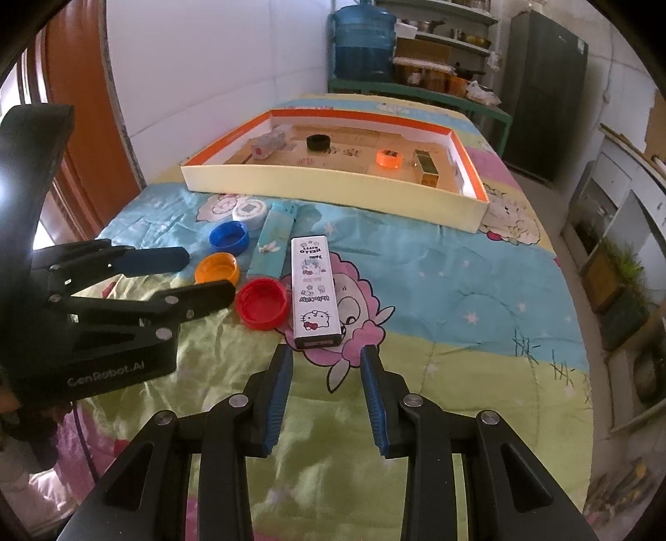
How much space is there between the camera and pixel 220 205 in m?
0.224

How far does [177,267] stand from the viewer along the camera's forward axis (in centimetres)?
16.9

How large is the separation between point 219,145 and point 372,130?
22.9 cm

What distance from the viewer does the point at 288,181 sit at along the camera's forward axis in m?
0.210

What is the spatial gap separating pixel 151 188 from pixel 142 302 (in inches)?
10.54

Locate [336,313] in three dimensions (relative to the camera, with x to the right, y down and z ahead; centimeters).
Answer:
(0.4, 1.5, 13.8)

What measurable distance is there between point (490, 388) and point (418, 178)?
0.212 metres

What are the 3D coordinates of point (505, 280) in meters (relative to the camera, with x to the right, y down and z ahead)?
(0.136, -0.003, 0.164)

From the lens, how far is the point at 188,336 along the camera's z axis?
0.139 m

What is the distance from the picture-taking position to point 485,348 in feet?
0.432

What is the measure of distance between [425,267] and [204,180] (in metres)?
0.224

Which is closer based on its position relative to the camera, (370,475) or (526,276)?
(370,475)

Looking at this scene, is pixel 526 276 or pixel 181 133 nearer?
pixel 526 276

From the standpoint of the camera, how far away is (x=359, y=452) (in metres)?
0.101

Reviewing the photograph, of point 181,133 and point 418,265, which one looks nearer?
point 418,265

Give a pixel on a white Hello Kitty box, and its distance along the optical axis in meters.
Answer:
(314, 288), 0.148 meters

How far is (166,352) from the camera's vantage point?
83mm

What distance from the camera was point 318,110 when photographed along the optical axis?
34.2cm

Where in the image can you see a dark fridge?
(545,88)
